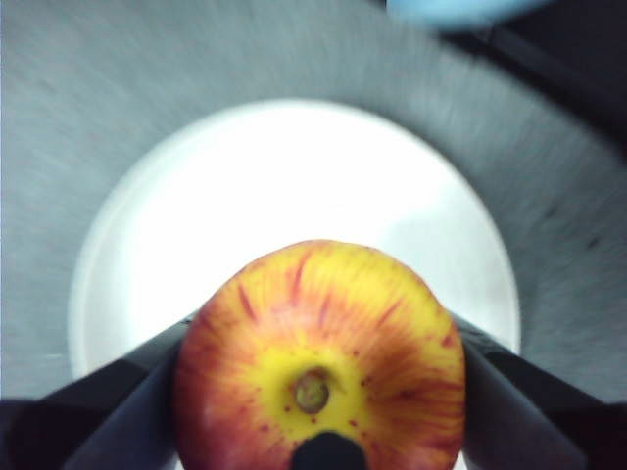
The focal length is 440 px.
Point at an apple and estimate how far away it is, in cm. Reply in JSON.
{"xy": [325, 338], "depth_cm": 8.8}
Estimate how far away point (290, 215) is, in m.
0.231
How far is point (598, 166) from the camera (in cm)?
22.1
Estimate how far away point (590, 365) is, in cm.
21.4
